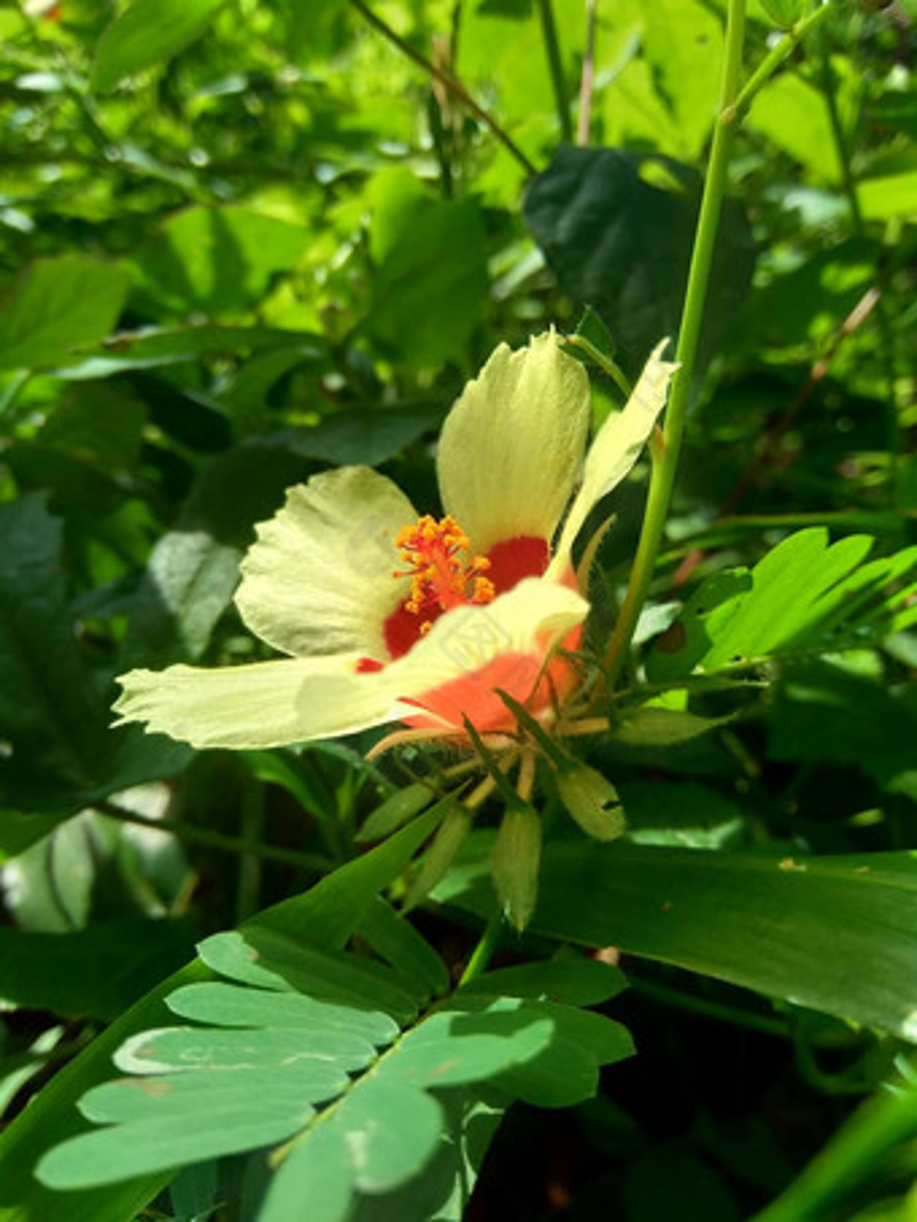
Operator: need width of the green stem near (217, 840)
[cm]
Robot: 0.2
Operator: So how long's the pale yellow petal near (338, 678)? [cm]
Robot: 4.6
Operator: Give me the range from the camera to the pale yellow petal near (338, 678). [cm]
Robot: 18.5
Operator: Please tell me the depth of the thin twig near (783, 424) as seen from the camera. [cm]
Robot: 30.3
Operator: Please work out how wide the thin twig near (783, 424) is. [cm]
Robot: 0.2
